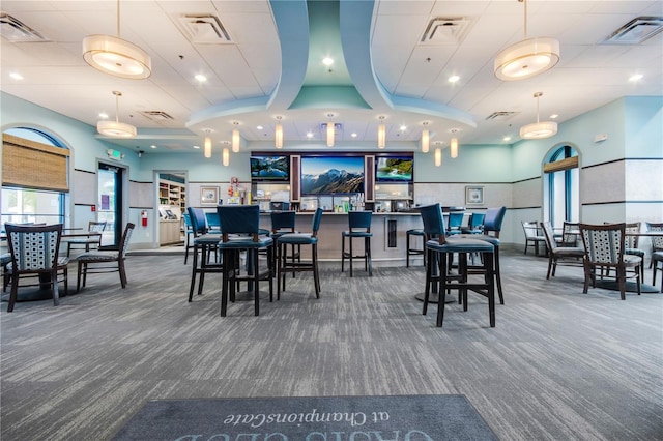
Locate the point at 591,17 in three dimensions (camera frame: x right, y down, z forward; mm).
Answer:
(3270, -2565, 3633)

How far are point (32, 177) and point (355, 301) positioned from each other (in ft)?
24.7

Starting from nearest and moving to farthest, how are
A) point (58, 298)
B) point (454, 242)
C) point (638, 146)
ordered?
point (454, 242)
point (58, 298)
point (638, 146)

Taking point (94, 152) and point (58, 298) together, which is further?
point (94, 152)

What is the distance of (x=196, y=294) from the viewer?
3.77 metres

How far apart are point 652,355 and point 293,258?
365cm

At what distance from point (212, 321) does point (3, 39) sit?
5.11m

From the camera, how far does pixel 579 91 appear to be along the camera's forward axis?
5742mm

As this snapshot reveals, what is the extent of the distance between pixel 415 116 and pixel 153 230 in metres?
9.14

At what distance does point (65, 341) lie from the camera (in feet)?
7.57

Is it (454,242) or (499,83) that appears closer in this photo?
(454,242)

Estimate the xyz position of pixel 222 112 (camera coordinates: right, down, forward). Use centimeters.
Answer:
(-240, -238, 632)

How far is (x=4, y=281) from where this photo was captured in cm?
393

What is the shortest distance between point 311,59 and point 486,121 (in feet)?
16.7

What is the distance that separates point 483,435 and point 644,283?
516 centimetres

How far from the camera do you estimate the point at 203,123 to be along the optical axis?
6.77 meters

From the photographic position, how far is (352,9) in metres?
3.21

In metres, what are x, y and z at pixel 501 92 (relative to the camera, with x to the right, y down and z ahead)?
(3.44, -2.58, 5.82)

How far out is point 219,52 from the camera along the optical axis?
439 cm

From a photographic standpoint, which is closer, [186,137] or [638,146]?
[638,146]

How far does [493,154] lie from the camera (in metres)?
9.93

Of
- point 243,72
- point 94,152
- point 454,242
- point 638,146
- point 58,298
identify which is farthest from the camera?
point 94,152

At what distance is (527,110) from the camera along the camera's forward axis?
677 centimetres
